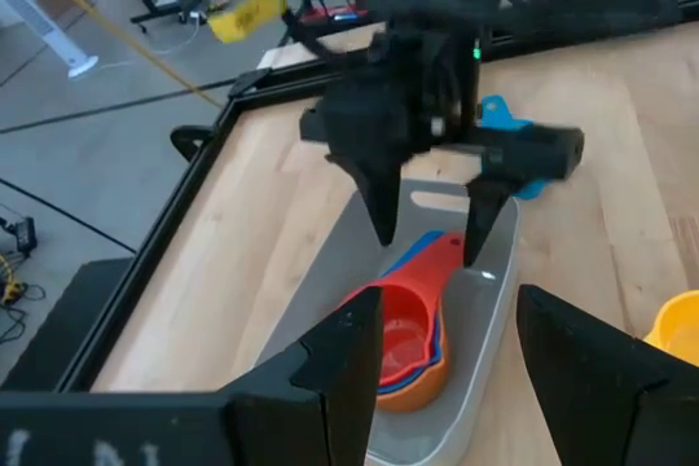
(1) Robot self-check: advance 6.3 centimetres in gripper direction; still short of the grey basket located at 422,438? Yes or no?
Solution: Yes
(2) What left/right and up/down correction puts the grey basket dead ahead of the jaws? No need to be exact. Don't use digits.
Solution: Zero centimetres left and seventeen centimetres down
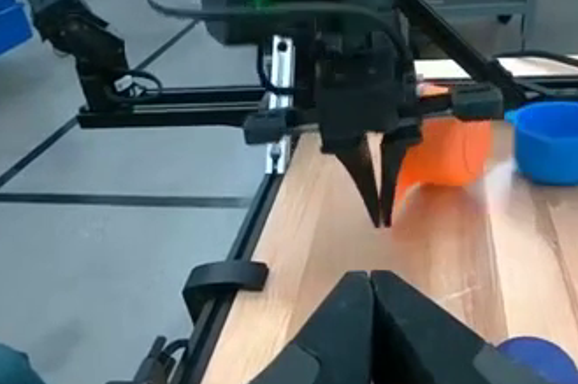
(3) Robot self-check: advance 19 centimetres in gripper direction; still short of the blue cup located at 566,132? Yes or no?
Solution: Yes
